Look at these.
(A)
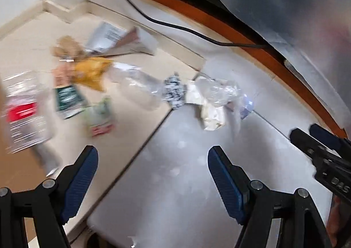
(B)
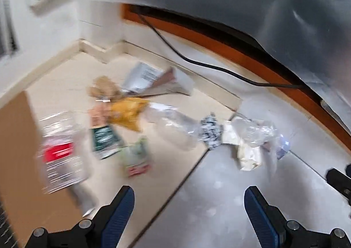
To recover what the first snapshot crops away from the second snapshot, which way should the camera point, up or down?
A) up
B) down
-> A) up
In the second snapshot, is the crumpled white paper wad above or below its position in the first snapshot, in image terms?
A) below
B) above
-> A) below
